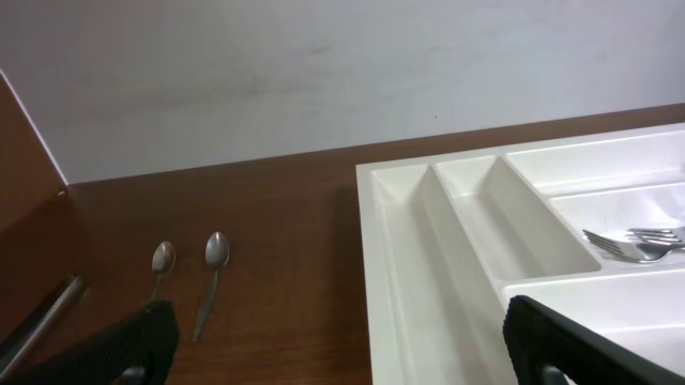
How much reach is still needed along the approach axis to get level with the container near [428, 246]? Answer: 24.0 centimeters.
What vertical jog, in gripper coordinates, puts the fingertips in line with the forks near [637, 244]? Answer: 11.5 centimeters down.
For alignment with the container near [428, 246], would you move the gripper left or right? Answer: Right.
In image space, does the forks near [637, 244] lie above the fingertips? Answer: Yes.
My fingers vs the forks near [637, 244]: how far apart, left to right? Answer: 27.9 centimeters to the right.
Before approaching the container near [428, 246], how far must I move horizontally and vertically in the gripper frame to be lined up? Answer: 9.1 centimeters to the right; 14.3 centimeters down.
